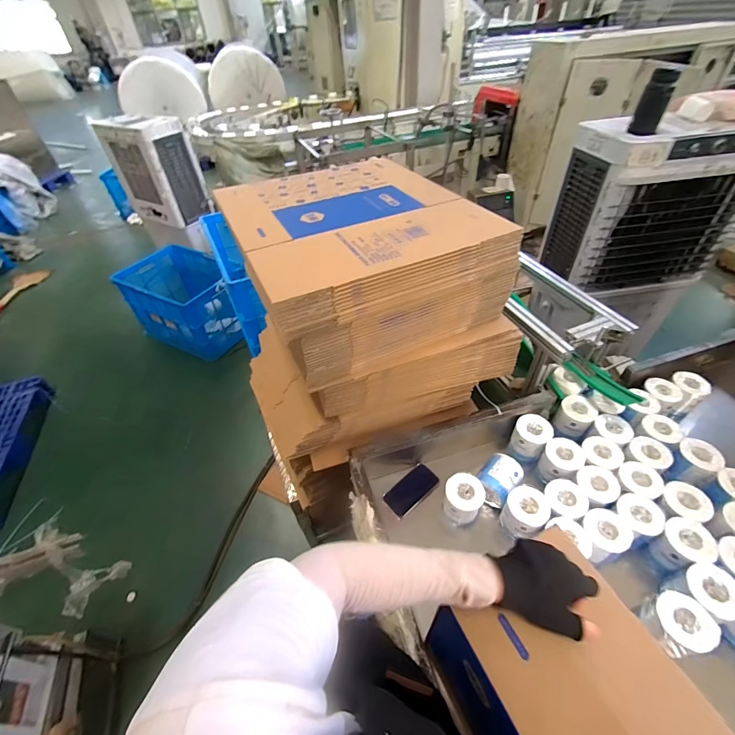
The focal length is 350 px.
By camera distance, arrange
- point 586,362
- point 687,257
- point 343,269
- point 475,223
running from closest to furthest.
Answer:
point 343,269
point 475,223
point 586,362
point 687,257

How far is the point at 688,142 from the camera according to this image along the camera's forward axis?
1.290 metres

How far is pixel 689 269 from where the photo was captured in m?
1.720

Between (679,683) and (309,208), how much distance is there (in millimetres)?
958

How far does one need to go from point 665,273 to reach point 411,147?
1.520 m

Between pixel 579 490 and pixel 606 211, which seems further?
pixel 606 211

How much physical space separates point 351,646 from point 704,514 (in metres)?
0.847

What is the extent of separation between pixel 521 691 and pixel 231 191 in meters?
1.106

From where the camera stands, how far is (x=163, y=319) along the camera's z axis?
243.2cm

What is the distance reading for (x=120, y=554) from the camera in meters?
1.759

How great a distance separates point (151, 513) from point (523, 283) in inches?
94.02

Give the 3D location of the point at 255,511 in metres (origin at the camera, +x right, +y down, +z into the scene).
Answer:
(-0.552, 0.708, 1.746)

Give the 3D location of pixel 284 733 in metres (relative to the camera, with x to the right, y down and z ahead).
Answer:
(-0.044, 0.193, 0.187)

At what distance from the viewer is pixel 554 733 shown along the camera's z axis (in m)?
0.419

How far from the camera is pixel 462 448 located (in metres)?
1.089

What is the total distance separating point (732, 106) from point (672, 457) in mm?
1423

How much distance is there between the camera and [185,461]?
2004 millimetres

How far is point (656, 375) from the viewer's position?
44.61 inches

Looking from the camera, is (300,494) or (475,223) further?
(300,494)

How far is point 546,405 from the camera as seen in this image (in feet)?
3.375

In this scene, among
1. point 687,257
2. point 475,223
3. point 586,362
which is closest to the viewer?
point 475,223

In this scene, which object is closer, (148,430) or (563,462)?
(563,462)

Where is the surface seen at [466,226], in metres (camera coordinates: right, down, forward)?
(0.203, -0.288, 0.727)
